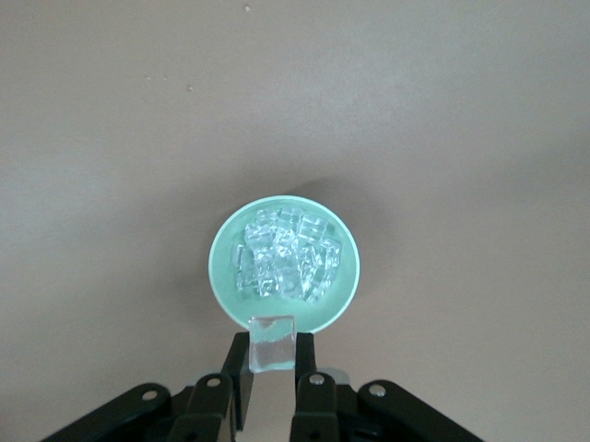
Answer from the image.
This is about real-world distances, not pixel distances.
**Please compute the straight-line distance between the spot at (215, 78) and the spot at (324, 295).**
roughly 9.2 inches

**Check whether the spot at (38, 376) lies at a greater depth than the spot at (215, 78). (Y/N)**
Y.

**How far away does the spot at (324, 295) sit from the point where this was shot?**
Close to 13.9 inches.

